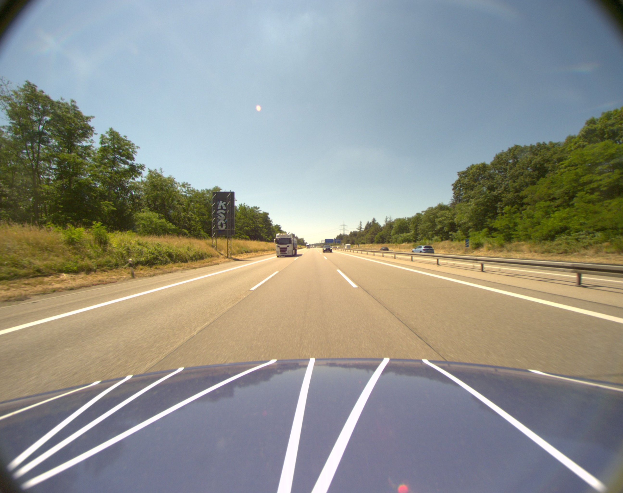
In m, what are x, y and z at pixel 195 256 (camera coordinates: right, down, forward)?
(-11.45, 0.73, 21.27)

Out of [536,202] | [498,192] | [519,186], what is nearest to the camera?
[536,202]

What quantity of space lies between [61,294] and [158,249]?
351 inches

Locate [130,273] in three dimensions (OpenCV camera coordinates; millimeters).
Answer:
(-10970, 1448, 13200)

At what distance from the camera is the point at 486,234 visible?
141 feet

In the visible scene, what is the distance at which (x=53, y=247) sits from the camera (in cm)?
1135

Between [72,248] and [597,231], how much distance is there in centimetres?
4753

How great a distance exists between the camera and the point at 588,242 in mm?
23521

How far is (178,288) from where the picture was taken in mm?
9437

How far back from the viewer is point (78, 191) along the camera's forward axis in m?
24.6

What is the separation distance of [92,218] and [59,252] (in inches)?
670

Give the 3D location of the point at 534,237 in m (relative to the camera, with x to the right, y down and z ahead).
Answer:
(31.10, -1.56, 30.67)

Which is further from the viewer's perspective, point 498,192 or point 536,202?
point 498,192

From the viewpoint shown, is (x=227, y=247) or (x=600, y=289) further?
(x=227, y=247)

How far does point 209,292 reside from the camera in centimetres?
837

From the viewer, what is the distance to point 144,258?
49.8 feet

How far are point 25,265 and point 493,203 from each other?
64.4m

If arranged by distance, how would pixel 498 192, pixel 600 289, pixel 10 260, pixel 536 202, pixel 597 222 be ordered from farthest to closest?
pixel 498 192, pixel 536 202, pixel 597 222, pixel 10 260, pixel 600 289

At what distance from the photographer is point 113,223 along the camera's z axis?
27.3m

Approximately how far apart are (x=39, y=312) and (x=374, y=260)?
69.9ft

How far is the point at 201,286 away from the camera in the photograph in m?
9.62

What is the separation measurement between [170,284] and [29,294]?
14.3 feet
